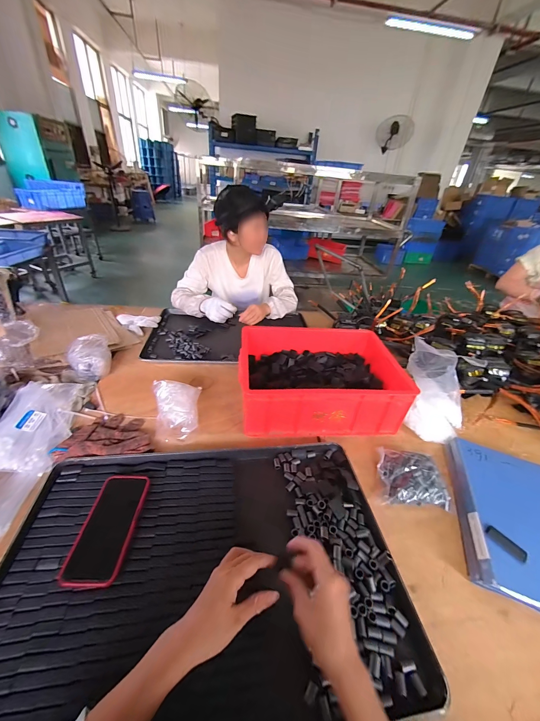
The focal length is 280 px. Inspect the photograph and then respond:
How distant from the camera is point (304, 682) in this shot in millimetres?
344

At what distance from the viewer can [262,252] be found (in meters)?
1.22

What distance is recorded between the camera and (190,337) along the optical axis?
3.238 ft

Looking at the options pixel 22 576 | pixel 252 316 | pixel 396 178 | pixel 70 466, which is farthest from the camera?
pixel 396 178

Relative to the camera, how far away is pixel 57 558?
16.59 inches

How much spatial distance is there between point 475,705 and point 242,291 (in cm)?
125.2

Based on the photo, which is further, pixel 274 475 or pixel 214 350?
pixel 214 350

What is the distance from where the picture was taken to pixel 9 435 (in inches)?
22.62

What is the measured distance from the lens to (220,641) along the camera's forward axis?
31.8 centimetres

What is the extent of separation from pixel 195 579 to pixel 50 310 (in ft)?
3.61

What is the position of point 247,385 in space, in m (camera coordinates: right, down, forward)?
(-0.050, 0.055, 0.604)

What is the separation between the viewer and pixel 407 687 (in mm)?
346

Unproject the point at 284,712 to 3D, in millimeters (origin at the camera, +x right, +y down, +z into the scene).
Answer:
(17, 416, 327)

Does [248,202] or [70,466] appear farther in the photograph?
[248,202]

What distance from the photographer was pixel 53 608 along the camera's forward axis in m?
0.38

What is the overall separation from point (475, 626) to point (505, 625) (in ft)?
0.16

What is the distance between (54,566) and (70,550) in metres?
0.03

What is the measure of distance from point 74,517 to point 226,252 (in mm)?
1032

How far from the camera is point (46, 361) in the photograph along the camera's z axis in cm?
79.7

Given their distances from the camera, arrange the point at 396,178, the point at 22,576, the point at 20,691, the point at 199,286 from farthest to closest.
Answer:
the point at 396,178
the point at 199,286
the point at 22,576
the point at 20,691

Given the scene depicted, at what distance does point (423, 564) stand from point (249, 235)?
109.0cm

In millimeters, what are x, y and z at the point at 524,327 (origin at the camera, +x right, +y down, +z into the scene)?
(998, -128, 1087)

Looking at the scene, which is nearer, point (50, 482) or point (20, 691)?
point (20, 691)
